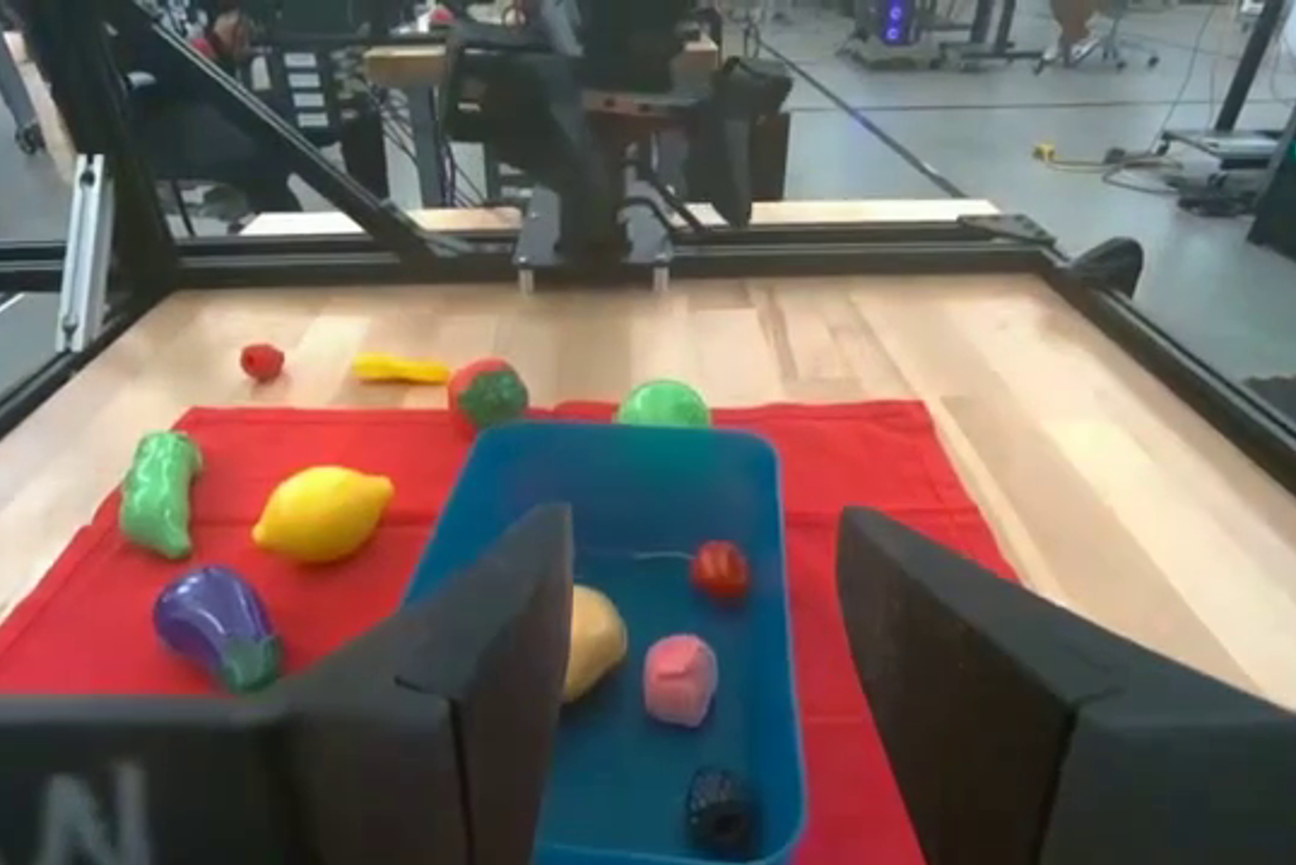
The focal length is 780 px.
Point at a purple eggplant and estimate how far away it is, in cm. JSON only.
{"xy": [210, 613], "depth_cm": 30.2}
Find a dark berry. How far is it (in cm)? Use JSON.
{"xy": [719, 803], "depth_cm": 24.4}
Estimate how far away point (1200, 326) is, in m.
2.382
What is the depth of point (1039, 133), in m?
4.280
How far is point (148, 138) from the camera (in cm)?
58.7
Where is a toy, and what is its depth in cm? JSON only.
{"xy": [167, 459], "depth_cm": 38.8}
